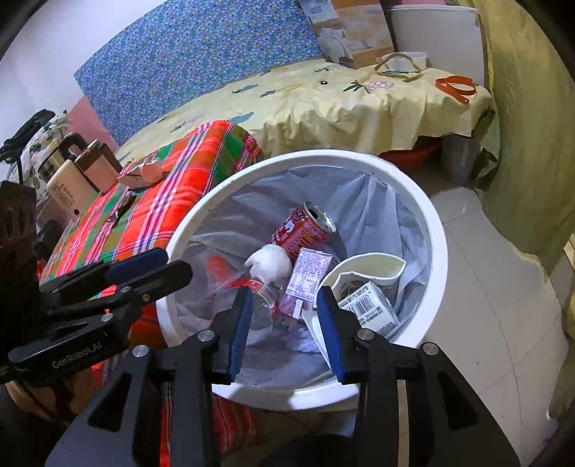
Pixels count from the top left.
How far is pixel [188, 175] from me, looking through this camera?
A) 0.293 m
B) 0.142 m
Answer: A)
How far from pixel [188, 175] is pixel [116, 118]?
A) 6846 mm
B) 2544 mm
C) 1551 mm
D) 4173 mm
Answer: C)
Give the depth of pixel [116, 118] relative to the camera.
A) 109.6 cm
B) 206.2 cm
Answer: A)
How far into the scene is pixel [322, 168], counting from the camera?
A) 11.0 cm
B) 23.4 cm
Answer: B)
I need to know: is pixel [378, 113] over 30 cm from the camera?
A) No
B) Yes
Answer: B)
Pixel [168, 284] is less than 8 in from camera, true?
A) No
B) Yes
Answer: B)
